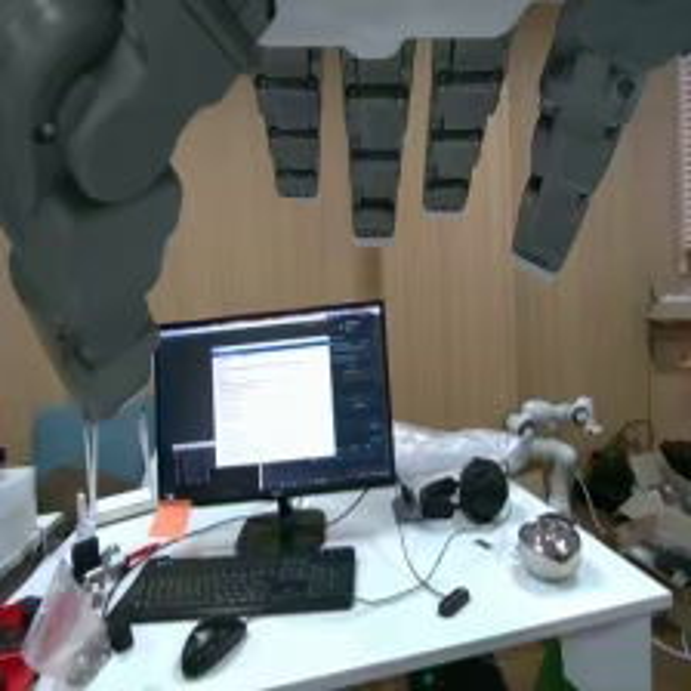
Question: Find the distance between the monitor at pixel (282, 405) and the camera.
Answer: 97.3 centimetres

